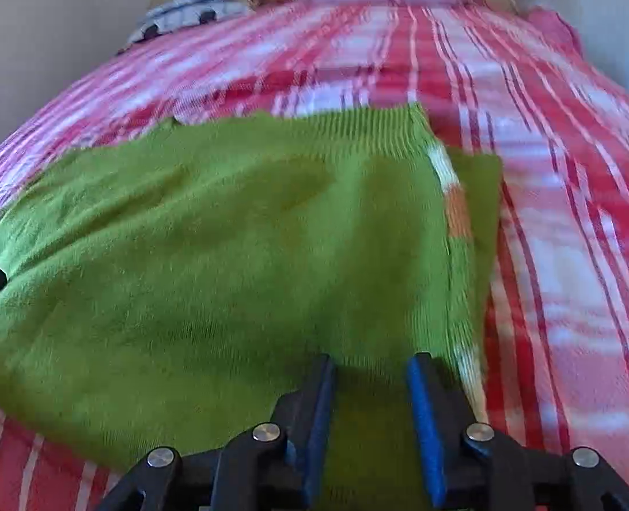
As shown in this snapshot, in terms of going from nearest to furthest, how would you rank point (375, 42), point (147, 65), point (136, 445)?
point (136, 445), point (375, 42), point (147, 65)

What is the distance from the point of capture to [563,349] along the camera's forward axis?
11.6 centimetres

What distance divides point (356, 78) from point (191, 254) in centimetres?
28.1

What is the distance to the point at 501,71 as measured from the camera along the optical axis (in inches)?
14.08

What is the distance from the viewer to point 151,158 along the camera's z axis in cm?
26.3

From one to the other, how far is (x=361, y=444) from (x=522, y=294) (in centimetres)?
9.8

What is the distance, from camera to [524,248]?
0.526ft

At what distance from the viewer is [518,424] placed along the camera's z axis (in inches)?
3.90

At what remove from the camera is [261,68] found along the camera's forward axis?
45.1 cm

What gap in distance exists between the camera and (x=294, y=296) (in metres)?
0.144

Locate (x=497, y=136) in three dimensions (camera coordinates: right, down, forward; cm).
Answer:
(13.9, -9.6, 23.9)

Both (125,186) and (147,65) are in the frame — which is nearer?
(125,186)

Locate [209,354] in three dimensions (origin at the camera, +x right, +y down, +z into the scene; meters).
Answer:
(-0.044, 0.039, 0.137)

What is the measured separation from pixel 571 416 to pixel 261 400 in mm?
116

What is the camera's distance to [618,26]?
903 mm

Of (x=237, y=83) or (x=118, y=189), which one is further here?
(x=237, y=83)

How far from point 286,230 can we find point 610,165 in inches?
10.10

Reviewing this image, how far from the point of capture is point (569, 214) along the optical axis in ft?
0.569

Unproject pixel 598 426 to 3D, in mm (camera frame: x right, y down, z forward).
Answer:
(102, 63, 87)

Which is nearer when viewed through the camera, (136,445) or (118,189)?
(136,445)

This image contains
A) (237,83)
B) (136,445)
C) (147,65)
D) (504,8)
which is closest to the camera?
(136,445)

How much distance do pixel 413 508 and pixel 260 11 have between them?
152.0 centimetres

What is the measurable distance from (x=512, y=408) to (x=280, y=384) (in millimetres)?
87
